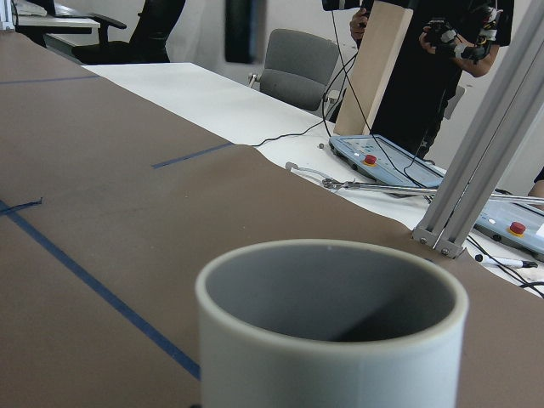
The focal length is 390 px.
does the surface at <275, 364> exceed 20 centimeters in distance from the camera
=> No.
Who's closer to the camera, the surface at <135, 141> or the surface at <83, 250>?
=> The surface at <83, 250> is closer to the camera.
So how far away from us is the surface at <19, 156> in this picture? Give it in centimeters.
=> Looks like 54.1 centimeters.
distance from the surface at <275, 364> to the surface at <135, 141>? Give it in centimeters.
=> I get 62.7 centimeters.
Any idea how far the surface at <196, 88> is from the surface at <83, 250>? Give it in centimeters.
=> About 101.3 centimeters apart.
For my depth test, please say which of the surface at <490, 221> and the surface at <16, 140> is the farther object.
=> The surface at <490, 221>, it's more distant.
